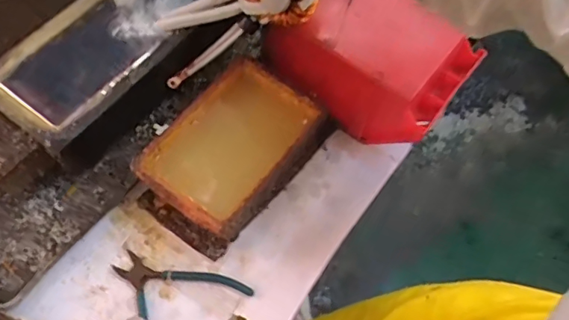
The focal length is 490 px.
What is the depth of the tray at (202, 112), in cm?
57.7
